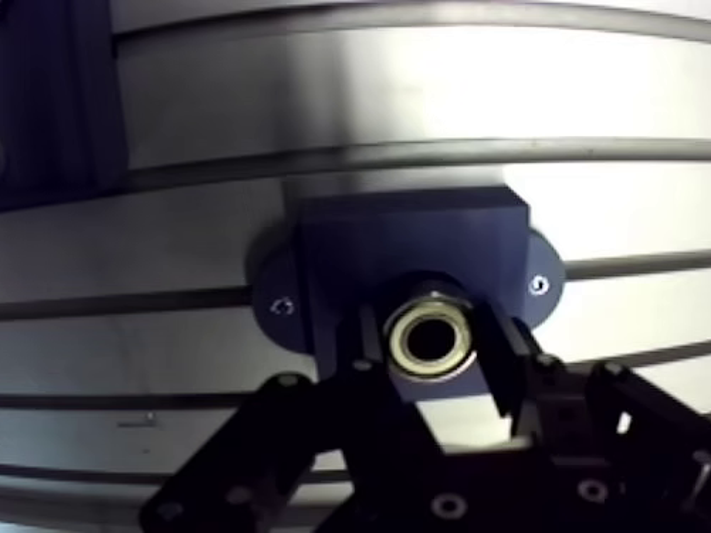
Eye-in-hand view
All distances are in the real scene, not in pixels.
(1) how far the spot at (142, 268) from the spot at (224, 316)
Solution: It comes to 3.8 centimeters.
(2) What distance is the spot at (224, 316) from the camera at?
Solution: Maybe 21.0 centimeters.
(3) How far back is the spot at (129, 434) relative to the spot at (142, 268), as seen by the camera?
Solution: by 3.5 centimeters
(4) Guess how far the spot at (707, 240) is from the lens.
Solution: 20.7 centimeters or so.
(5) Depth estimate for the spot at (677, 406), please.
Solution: Maybe 11.4 centimeters.
